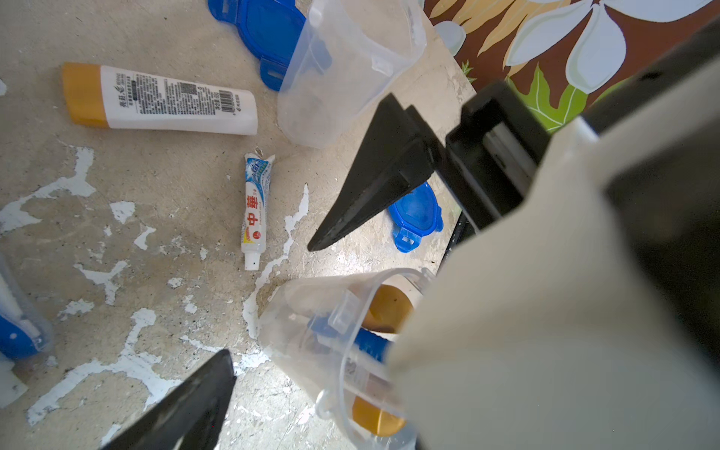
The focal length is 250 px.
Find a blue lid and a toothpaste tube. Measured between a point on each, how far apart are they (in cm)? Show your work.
Blue lid: at (416, 213), depth: about 33.2 cm
Toothpaste tube: at (258, 166), depth: about 22.5 cm
Difference in the image plane: about 16.8 cm
Depth difference = 33.2 - 22.5 = 10.7 cm
Total distance = sqrt(difference in the image plane^2 + depth difference^2) = sqrt(16.8^2 + 10.7^2) = 19.9 cm
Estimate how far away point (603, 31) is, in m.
0.405
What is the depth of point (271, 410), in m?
0.207
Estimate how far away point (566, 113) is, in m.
0.506
